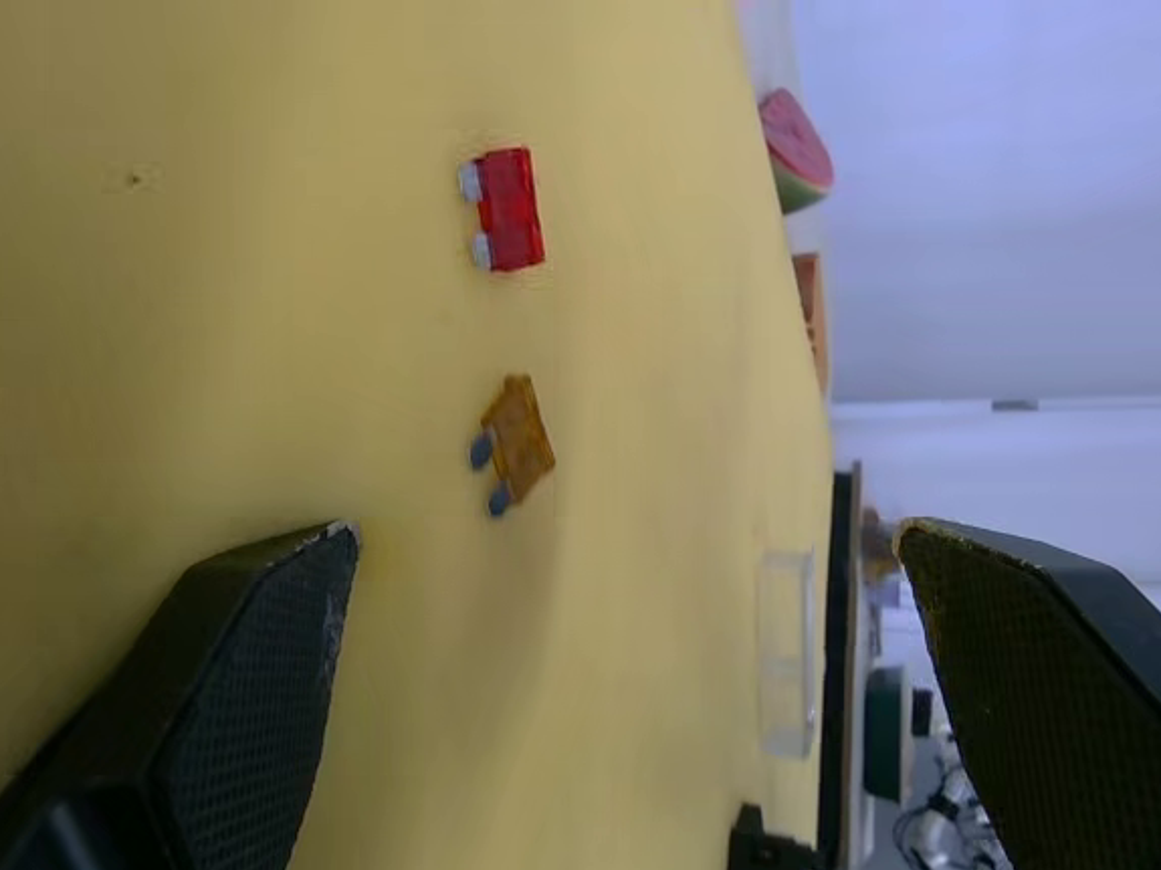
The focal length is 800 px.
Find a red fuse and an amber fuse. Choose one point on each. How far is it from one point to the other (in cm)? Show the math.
Red fuse: pixel (505, 206), depth: about 12.2 cm
Amber fuse: pixel (515, 443), depth: about 13.5 cm
Gap in the image plane: about 3.6 cm
Depth gap = 13.5 - 12.2 = 1.3 cm
Distance = sqrt(gap in the image plane^2 + depth gap^2) = sqrt(3.6^2 + 1.3^2) = 3.8 cm
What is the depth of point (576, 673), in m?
0.153
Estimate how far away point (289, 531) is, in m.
0.085
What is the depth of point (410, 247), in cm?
11.0
